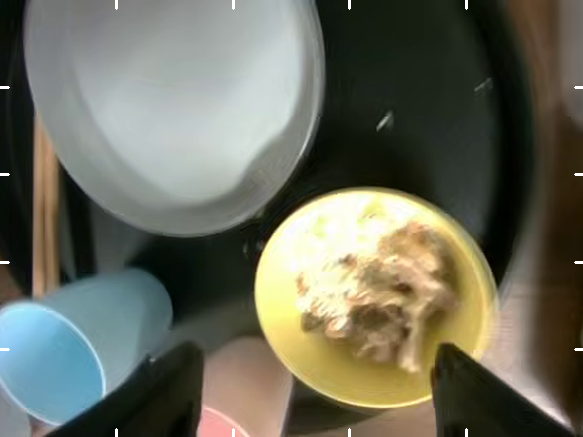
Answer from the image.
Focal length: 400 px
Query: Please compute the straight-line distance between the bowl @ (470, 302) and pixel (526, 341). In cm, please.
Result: Roughly 6.8cm in a straight line.
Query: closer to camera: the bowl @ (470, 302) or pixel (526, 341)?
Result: It's the bowl @ (470, 302).
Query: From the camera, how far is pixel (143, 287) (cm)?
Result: 27.5cm from the camera.
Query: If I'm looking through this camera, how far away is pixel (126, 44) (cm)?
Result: That's 25.0cm.
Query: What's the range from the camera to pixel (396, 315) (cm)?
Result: Roughly 22.4cm.
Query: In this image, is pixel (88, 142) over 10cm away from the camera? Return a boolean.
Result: true
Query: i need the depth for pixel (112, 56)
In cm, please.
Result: Pixel (112, 56) sits about 25.4cm away.
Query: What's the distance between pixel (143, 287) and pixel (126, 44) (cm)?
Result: Best guess: 15.7cm.
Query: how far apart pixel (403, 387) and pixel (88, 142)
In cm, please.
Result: approx 24.8cm
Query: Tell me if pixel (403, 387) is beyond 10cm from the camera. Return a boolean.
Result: true
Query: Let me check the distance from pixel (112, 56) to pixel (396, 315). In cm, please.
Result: 23.6cm
